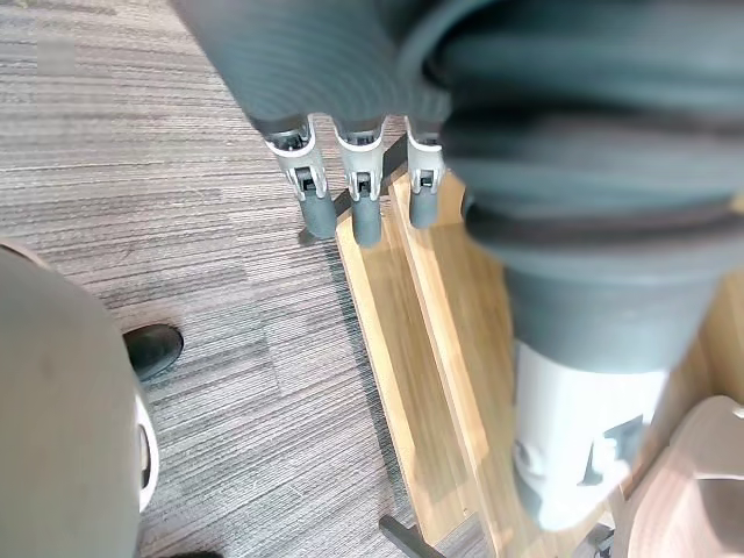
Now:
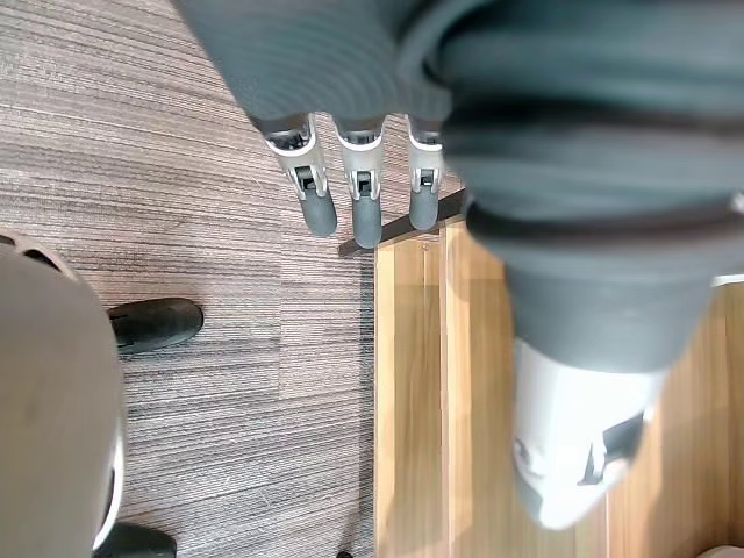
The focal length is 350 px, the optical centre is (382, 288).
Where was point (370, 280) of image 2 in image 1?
[337, 261]
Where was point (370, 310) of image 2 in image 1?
[346, 290]
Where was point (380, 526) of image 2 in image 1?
[411, 482]
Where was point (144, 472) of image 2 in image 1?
[170, 501]
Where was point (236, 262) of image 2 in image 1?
[199, 276]
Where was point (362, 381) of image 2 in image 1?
[357, 358]
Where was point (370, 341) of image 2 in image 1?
[354, 319]
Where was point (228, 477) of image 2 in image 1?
[254, 481]
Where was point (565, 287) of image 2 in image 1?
on the gripper
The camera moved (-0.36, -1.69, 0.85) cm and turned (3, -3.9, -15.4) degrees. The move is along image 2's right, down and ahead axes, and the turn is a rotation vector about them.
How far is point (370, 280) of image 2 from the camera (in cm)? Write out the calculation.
In image 1: (337, 261)
Lens distortion: small
Corrected for the turn = (337, 261) rotated by (-3, 3.9, 15.4) degrees = (367, 272)
Parallax in y = 272 - 280 = -8 px, too small to triangulate
Estimated depth ≈ 63.4 cm
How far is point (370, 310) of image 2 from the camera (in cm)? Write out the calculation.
In image 1: (346, 290)
Lens distortion: small
Corrected for the turn = (346, 290) rotated by (-3, 3.9, 15.4) degrees = (368, 302)
Parallax in y = 302 - 310 = -8 px, too small to triangulate
Estimated depth ≈ 63.2 cm
